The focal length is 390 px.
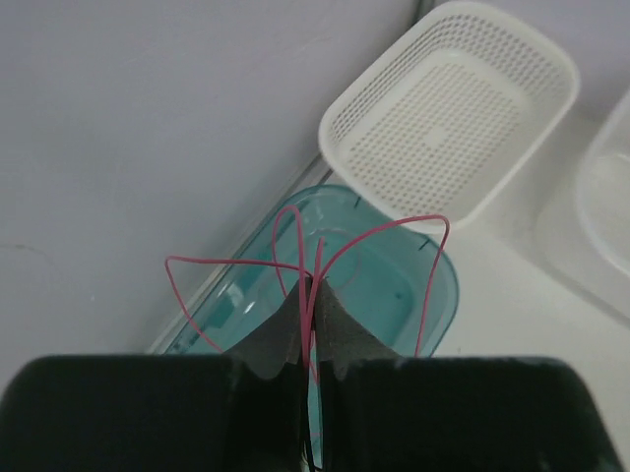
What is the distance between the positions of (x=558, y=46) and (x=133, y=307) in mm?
684

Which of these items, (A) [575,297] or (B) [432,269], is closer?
(B) [432,269]

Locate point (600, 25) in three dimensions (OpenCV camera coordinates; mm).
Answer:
(372, -285, 502)

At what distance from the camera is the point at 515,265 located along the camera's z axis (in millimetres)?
546

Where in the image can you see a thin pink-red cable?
(369, 232)

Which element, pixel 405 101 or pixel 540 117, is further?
pixel 405 101

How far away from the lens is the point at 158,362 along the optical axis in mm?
34

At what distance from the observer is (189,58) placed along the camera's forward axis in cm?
30.3

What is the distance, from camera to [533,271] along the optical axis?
543 mm

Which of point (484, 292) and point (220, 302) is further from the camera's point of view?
point (484, 292)

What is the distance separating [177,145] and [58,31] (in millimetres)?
144

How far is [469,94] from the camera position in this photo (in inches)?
24.33

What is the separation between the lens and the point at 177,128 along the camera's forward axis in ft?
1.119

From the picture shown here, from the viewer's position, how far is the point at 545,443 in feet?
0.096

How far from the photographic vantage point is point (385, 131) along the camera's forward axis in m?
0.604

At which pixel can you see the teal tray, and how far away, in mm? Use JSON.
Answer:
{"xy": [394, 295], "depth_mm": 541}

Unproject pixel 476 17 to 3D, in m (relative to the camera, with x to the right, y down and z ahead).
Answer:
(0.242, -0.341, 0.578)

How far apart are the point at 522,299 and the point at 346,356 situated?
53.9 centimetres

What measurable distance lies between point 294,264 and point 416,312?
0.601 feet
